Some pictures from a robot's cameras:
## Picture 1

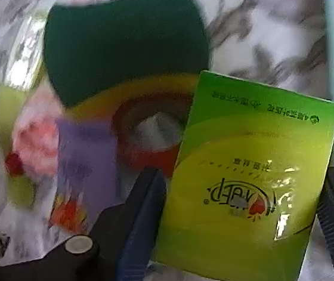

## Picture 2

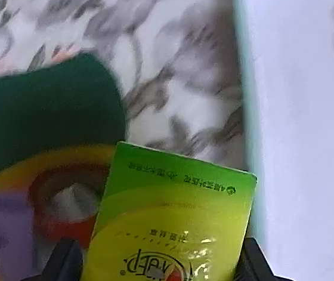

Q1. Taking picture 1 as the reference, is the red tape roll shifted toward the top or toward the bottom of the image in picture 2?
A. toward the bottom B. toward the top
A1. A

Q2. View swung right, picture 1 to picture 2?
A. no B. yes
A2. B

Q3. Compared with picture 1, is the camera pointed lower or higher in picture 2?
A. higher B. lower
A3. A

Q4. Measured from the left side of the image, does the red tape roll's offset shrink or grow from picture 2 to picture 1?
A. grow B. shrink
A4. A

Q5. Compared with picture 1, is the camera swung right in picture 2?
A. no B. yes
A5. B

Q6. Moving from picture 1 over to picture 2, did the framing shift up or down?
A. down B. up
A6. B

